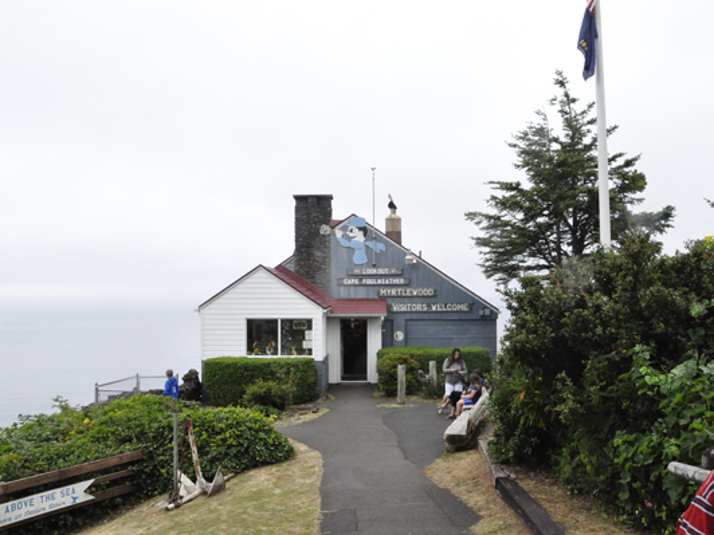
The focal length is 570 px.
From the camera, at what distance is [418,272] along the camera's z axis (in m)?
23.0

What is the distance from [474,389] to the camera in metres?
13.5

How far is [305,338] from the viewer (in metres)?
19.9

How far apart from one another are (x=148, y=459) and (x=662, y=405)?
8133mm

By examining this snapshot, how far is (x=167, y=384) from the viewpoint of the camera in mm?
17643

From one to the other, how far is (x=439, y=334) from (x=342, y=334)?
388 centimetres

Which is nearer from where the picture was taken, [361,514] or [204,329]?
[361,514]

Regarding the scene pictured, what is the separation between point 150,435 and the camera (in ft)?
32.9

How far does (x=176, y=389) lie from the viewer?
1790 cm

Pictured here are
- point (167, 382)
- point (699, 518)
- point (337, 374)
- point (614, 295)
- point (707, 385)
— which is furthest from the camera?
point (337, 374)

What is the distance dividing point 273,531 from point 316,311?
1270 centimetres

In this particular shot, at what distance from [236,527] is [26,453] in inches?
163

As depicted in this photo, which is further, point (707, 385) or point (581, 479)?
point (581, 479)

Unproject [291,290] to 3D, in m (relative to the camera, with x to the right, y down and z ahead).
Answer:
(-2.23, 0.79, 19.65)

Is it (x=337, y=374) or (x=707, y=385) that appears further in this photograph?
(x=337, y=374)

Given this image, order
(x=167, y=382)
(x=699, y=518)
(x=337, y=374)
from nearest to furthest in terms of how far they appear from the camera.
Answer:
(x=699, y=518) < (x=167, y=382) < (x=337, y=374)

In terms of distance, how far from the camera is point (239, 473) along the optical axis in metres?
10.0

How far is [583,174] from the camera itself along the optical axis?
82.1 ft

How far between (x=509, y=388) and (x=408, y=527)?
274 cm

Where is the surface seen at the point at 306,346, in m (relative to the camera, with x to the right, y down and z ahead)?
(-1.74, 2.76, 19.87)

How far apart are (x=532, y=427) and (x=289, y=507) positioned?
3646mm

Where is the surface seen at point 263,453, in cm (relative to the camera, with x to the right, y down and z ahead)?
(-170, 342, 1048)

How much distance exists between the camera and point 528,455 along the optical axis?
8307 millimetres
